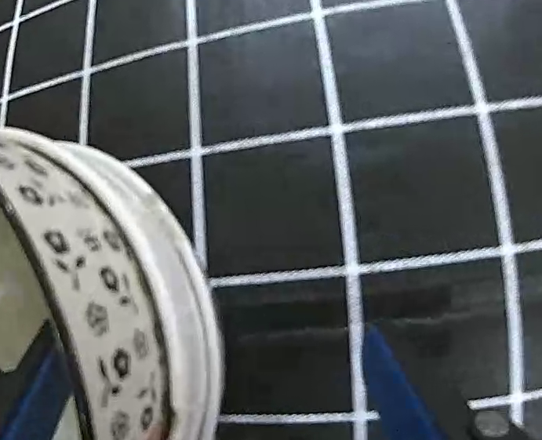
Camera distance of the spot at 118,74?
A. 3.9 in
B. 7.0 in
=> B. 7.0 in
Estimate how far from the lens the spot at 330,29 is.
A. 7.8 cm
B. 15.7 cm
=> B. 15.7 cm
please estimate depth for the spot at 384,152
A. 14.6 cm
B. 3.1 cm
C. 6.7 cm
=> A. 14.6 cm
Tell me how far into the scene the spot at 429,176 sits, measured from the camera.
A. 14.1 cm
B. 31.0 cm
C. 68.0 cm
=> A. 14.1 cm
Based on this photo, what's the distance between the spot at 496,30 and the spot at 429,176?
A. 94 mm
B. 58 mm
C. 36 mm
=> B. 58 mm
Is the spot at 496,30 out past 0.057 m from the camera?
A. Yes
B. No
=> A. Yes
